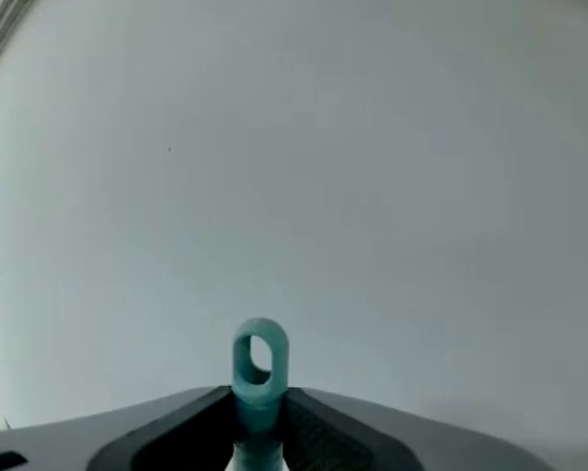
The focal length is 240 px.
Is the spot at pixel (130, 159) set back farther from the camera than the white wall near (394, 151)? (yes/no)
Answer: Yes
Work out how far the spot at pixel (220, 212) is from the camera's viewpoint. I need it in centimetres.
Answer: 18 centimetres or so.
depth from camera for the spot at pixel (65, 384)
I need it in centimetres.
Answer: Roughly 24 centimetres from the viewpoint.
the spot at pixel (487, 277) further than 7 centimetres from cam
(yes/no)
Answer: Yes
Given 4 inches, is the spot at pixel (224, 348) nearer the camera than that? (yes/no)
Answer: No
